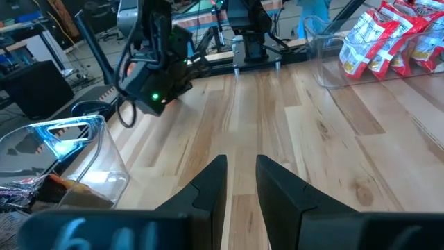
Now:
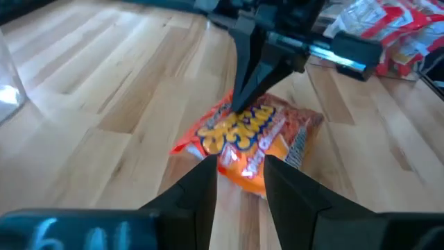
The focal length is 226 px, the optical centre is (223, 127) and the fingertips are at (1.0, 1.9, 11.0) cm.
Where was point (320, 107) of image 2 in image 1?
[349, 125]
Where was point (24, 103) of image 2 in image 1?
[129, 180]
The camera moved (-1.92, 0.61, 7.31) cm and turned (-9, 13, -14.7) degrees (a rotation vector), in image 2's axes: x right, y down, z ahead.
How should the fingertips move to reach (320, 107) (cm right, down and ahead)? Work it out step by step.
Match in image 1: (349, 125)
Lens distortion: small
With the camera's turn undone = (349, 125) rotated by (9, -13, 14.7) degrees = (290, 114)
Disparity in x = 290 - 320 = -30 px
Pixels from centre = 290 - 223 = 67 px
Depth = (focal length * move right - pixels from centre * move ahead) / disparity = (226 * (-1.92) - 67 * 7.31) / (-30) = (-433.92 - 489.77) / (-30) = -923.69 / (-30) = 30.8 cm
Right of the camera ~ 13.4 cm
Down from the camera ~ -2.6 cm
Offset = (right, down, depth) - fingertips = (13.4, -2.6, 30.8) - (1.0, 1.9, 11.0) = (12.4, -4.5, 19.8) cm
If I closed now, would that point be between the fingertips? no
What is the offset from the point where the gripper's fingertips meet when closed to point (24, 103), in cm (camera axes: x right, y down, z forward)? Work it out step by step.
Match in image 1: (129, 180)
Lens distortion: small
With the camera's turn undone = (129, 180) rotated by (9, -13, 14.7) degrees = (57, 113)
Disparity in x = 57 - 24 = 33 px
Pixels from centre = 57 - 223 = -166 px
Depth = (focal length * move right - pixels from centre * move ahead) / disparity = (226 * (-1.92) - (-166) * 7.31) / 33 = (-433.92 - (-1213.46)) / 33 = 779.54 / 33 = 23.6 cm
Right of the camera ~ -21.1 cm
Down from the camera ~ -2.4 cm
Offset = (right, down, depth) - fingertips = (-21.1, -2.4, 23.6) - (1.0, 1.9, 11.0) = (-22.1, -4.3, 12.6) cm
If I closed now, would that point be between the fingertips? no
